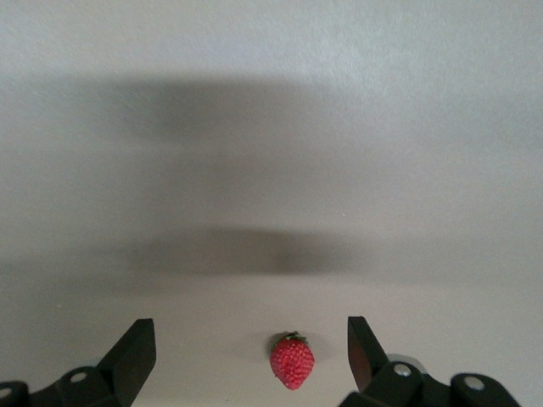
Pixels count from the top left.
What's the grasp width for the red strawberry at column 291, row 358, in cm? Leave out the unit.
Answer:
3.0
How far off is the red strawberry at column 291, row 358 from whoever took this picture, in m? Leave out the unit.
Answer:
0.228
